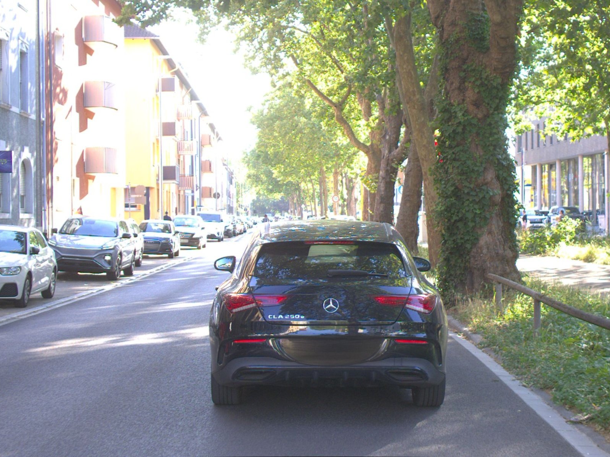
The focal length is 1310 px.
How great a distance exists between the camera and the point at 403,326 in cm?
880

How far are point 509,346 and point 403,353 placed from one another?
5.74m

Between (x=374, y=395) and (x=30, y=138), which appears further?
(x=30, y=138)

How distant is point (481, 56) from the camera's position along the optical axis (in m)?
19.0

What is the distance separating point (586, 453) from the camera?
8562 millimetres

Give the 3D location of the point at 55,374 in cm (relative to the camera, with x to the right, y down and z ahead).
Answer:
(-241, 139, 1260)

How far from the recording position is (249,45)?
199 feet

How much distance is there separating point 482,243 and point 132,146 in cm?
4785

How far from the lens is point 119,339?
16.1m

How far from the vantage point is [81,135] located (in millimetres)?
51551

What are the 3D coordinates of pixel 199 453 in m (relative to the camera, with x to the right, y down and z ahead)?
(-0.66, 1.42, 8.28)

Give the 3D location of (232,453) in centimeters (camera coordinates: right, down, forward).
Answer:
(-46, 143, 831)

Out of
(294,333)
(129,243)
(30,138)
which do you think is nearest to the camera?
(294,333)

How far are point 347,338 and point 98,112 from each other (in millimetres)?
48077

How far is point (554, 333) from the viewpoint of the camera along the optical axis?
46.0ft

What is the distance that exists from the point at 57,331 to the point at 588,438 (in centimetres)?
1013

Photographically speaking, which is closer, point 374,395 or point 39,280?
point 374,395

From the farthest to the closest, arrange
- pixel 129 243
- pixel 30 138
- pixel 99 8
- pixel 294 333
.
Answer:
pixel 99 8
pixel 30 138
pixel 129 243
pixel 294 333

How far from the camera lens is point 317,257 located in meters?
9.23

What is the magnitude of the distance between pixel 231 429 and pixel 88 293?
1859cm

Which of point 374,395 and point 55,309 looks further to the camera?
point 55,309

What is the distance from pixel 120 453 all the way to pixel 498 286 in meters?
11.7

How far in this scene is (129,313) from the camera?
20776 mm
